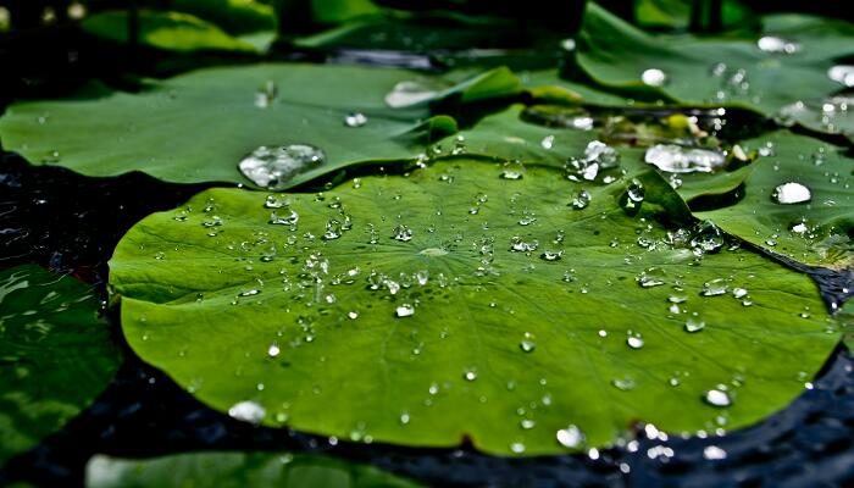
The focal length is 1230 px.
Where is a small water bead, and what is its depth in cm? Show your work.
Position in the image: (279, 164)
Opposite edges: (240, 172), (325, 154)
Size in pixels = sqrt((325 - 240)^2 + (172 - 154)^2) = 87 px
Actual size: about 4.5 cm
Distance = focal length * actual size / size in pixels = 1230 * 4.5 / 87 = 63.6 cm
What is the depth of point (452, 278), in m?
0.509
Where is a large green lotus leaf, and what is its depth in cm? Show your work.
Position in the image: (461, 314)
Opposite edges: (115, 289), (837, 338)
Size in pixels = sqrt((837 - 115)^2 + (338 - 289)^2) = 724 px
Actual size: about 28.8 cm
Distance = focal length * actual size / size in pixels = 1230 * 28.8 / 724 = 48.9 cm
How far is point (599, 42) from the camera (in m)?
0.831
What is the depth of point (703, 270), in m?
0.525
